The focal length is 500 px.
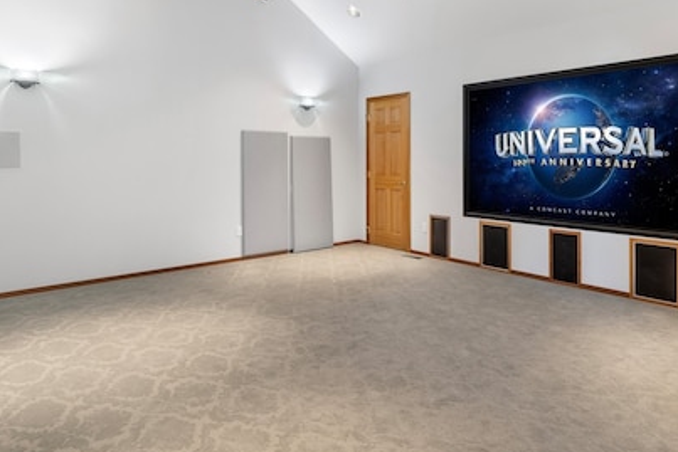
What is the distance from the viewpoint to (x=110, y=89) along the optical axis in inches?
225

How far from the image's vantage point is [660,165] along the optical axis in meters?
4.23

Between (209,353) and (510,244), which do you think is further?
(510,244)

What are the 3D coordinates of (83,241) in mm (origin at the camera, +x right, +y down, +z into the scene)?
(-2665, 137, 5694)

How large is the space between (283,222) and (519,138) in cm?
340

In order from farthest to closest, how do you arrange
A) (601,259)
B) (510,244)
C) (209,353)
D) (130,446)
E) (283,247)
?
(283,247), (510,244), (601,259), (209,353), (130,446)

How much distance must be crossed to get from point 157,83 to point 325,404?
4.60 metres

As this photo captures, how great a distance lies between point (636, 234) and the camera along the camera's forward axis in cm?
448

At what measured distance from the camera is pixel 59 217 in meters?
5.54

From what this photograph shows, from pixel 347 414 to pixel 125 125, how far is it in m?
4.47

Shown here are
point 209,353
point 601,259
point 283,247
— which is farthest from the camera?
point 283,247

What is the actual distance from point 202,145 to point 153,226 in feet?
3.70

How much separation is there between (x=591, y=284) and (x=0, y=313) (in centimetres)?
549

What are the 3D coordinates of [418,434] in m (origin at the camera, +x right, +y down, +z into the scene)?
(0.40, 1.01, 2.49)

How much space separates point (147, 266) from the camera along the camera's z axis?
6127mm

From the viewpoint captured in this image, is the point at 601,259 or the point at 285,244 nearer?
the point at 601,259

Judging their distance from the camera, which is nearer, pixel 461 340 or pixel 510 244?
pixel 461 340

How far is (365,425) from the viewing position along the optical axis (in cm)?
259

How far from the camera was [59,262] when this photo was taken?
5585 mm

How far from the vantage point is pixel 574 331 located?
3762mm

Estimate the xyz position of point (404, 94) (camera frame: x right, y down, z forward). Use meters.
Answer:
(0.95, -1.88, 6.96)

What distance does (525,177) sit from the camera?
545 cm

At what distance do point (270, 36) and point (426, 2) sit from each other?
2.29 m
